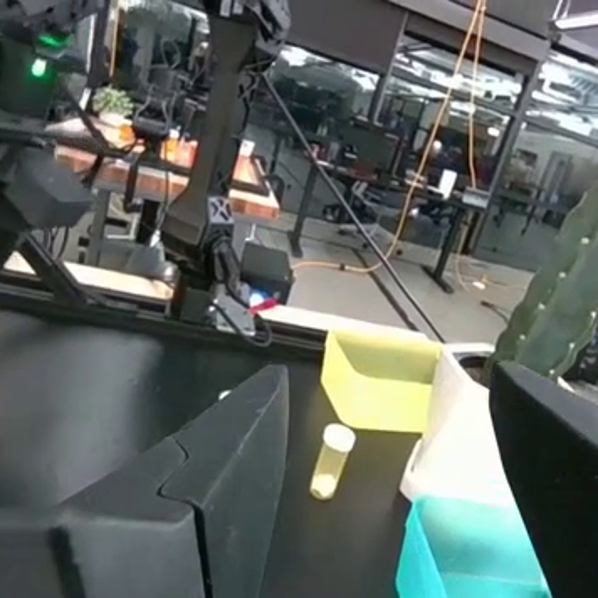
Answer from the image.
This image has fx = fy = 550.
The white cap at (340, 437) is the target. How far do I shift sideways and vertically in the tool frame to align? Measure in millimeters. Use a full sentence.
The alignment correction needed for the white cap at (340, 437) in gripper coordinates is 18 millimeters to the left and 214 millimeters down.

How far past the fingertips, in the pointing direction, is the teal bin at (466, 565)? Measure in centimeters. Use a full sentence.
The forward distance from the fingertips along the approach axis to the teal bin at (466, 565) is 23.3 centimeters.

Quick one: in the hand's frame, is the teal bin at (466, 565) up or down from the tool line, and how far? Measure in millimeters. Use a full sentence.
The TCP, moving up or down in the gripper frame to center on the teal bin at (466, 565), needs to go 292 millimeters down.

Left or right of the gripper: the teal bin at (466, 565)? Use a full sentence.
From the hand's current position, the teal bin at (466, 565) is to the right.

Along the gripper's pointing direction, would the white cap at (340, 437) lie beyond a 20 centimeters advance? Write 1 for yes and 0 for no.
1

